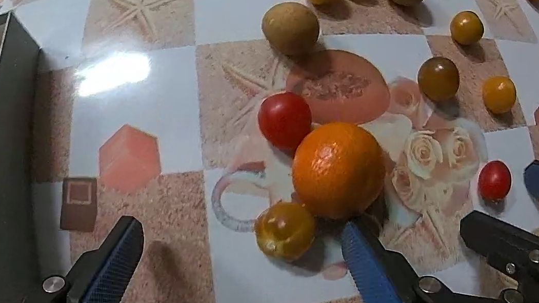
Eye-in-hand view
the yellow-orange tomato seen at (285,229), width
(Unit: inches) Just the number.
=> 0.9
What depth does the camera see the dark-rimmed tray seen at (6,114) at? (Unit: inches) Just the number.
=> 4.7
What's the camera depth reading for the large orange seen at (338,169)? (Unit: inches) Just the number.
=> 4.1
